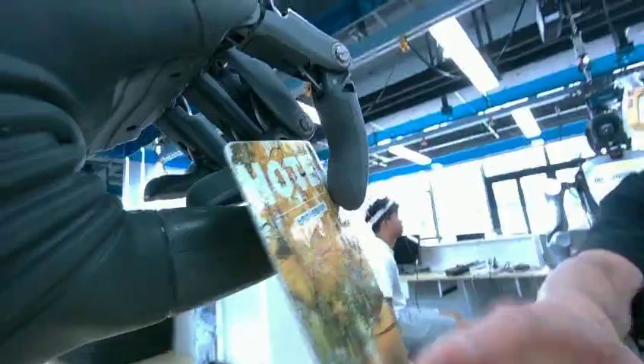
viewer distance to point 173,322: 82.8 centimeters
